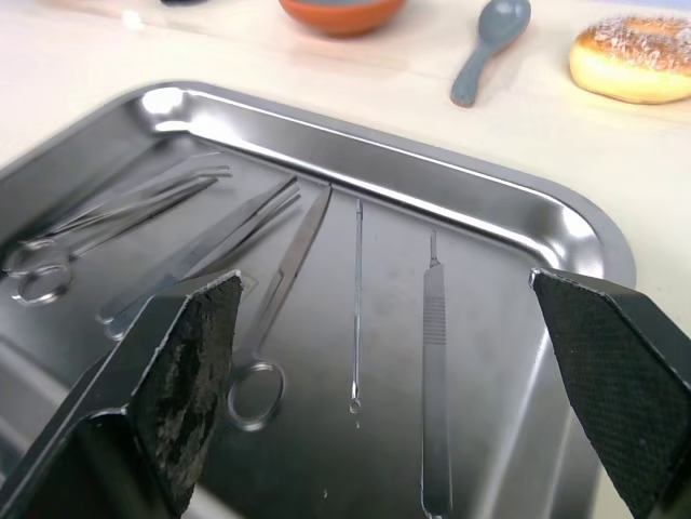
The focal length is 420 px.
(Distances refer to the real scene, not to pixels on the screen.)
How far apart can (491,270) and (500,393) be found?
0.062m

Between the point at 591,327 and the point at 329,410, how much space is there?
0.105m

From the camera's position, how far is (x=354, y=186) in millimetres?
236

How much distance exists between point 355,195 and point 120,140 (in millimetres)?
158

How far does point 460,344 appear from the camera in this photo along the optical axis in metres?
0.174

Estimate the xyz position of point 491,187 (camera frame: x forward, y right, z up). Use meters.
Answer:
(0.203, 0.070, 0.033)

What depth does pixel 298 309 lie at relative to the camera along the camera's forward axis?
0.189 m

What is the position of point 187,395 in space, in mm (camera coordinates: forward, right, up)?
(68, -26, -23)

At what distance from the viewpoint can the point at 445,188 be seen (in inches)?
8.43

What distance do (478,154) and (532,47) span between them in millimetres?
159

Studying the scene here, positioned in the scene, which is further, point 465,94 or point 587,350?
point 465,94

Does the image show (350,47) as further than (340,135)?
Yes

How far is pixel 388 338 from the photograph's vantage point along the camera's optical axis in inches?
6.97

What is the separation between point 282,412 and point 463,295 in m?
0.094

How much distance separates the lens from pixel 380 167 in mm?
229

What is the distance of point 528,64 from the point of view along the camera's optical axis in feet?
1.083

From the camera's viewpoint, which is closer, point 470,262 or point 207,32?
point 470,262

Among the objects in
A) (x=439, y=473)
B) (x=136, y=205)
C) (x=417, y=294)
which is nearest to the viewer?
(x=439, y=473)

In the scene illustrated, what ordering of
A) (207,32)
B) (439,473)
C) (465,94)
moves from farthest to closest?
(207,32)
(465,94)
(439,473)

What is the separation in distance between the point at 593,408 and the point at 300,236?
16.5cm

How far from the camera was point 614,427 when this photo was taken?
0.230ft

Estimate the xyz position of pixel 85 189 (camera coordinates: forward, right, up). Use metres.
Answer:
(0.251, -0.156, 0.040)

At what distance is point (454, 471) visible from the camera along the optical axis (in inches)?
5.54
